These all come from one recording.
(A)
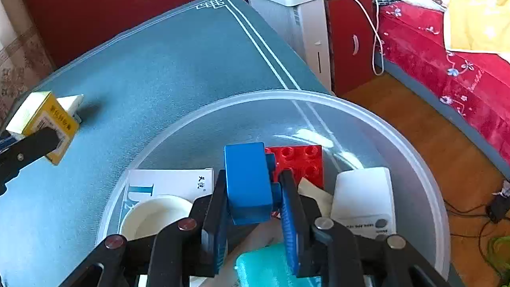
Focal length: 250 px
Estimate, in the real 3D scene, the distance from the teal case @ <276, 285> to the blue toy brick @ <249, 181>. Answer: 50 mm.
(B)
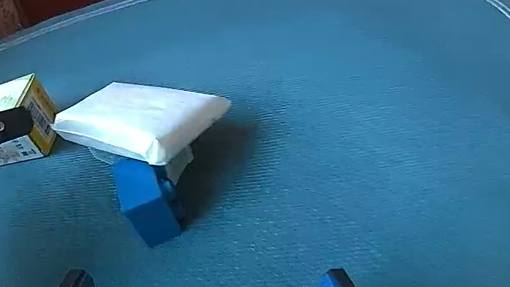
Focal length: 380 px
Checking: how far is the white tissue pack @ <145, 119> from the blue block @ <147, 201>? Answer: 39 mm.
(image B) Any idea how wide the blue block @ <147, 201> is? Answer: 26 mm.
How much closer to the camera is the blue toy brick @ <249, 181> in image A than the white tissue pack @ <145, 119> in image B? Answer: 67 mm.
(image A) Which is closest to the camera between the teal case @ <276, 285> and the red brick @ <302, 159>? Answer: The teal case.
